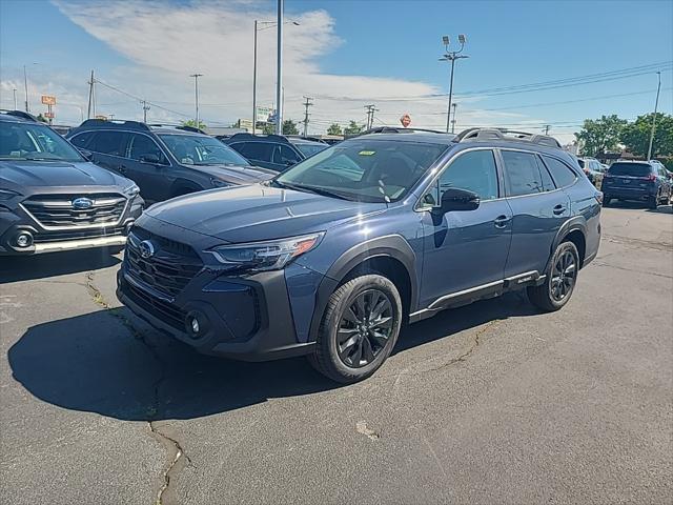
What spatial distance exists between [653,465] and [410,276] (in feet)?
6.17

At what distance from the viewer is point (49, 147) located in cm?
705

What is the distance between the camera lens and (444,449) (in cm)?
307

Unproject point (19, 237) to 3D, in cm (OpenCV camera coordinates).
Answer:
(-317, -15, 536)

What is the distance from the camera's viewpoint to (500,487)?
277cm

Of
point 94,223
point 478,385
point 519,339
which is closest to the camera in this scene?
point 478,385

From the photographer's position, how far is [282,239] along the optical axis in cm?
330

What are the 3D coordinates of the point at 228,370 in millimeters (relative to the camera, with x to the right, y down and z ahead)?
(-778, 854, 3875)

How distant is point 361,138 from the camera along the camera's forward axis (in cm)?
531

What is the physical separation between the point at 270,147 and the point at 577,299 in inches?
309

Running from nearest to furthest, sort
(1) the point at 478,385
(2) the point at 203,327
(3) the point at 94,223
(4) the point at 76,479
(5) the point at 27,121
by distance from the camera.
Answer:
(4) the point at 76,479
(2) the point at 203,327
(1) the point at 478,385
(3) the point at 94,223
(5) the point at 27,121

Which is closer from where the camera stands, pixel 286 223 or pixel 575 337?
pixel 286 223

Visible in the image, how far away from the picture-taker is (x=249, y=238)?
3.29 meters

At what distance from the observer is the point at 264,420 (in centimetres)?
327

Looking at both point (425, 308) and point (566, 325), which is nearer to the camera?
point (425, 308)

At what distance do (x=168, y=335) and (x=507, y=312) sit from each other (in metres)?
3.78

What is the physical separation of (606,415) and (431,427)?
1289mm

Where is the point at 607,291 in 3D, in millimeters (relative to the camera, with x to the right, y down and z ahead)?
(3522, 513, 6980)

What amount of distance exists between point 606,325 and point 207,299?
4294 mm

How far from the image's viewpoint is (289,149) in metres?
12.0

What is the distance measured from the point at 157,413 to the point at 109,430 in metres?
0.29

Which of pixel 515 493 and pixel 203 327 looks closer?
pixel 515 493

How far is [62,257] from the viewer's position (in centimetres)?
685
